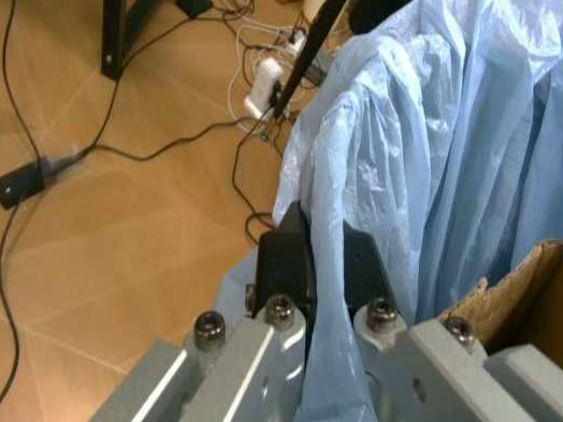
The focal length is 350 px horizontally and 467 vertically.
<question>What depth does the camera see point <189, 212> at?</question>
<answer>40.0in or so.</answer>
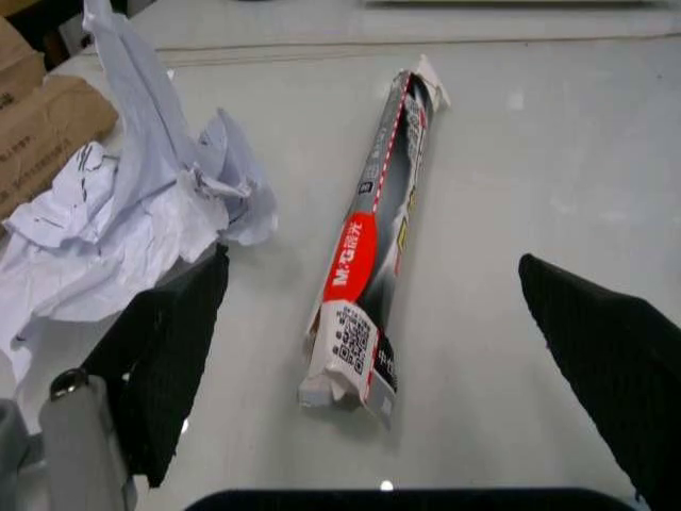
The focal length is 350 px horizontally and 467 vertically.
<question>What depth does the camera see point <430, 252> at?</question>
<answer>6.9in or so.</answer>
